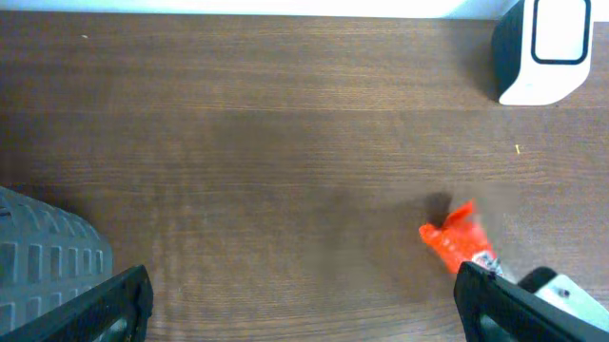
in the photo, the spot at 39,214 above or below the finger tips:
above
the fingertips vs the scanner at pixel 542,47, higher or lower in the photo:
lower
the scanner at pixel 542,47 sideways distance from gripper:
28.8 centimetres to the right
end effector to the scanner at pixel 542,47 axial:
33.0 centimetres
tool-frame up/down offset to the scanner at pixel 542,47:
4.4 centimetres up
